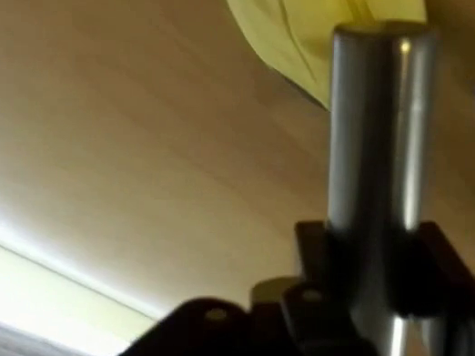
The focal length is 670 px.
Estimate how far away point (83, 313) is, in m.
0.730
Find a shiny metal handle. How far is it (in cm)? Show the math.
Pixel: (386, 49)
Edge pixels: (329, 195), (419, 205)
Size in pixels = sqrt((419 - 329)^2 + (205 - 195)^2) = 91 px
True size: about 2.0 cm
Distance = focal length * true size / size in pixels = 670 * 2.0 / 91 = 14.7 cm
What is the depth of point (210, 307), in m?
0.119
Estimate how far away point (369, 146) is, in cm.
14.3
